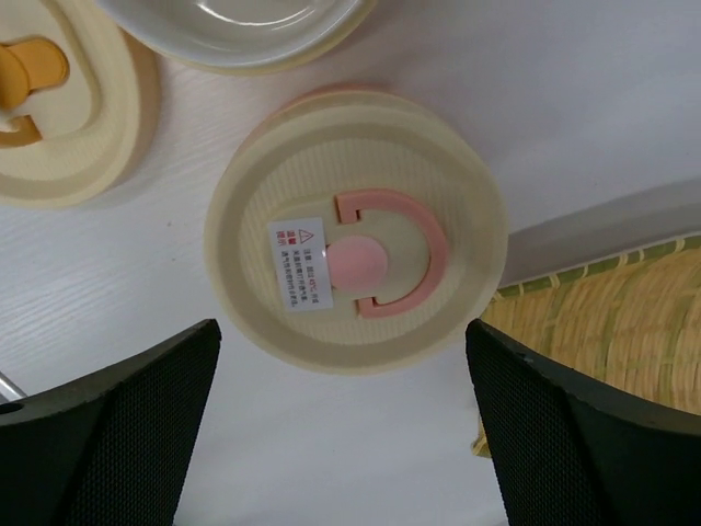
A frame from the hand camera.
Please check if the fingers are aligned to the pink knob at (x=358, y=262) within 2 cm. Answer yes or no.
yes

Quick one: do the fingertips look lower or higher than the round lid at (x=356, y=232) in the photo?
lower

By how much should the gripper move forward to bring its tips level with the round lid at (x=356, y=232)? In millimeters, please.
31 mm

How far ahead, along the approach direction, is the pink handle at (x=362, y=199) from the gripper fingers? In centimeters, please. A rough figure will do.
4 cm

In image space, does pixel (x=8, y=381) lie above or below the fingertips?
below

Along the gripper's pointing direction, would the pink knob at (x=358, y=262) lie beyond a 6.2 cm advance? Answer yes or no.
no

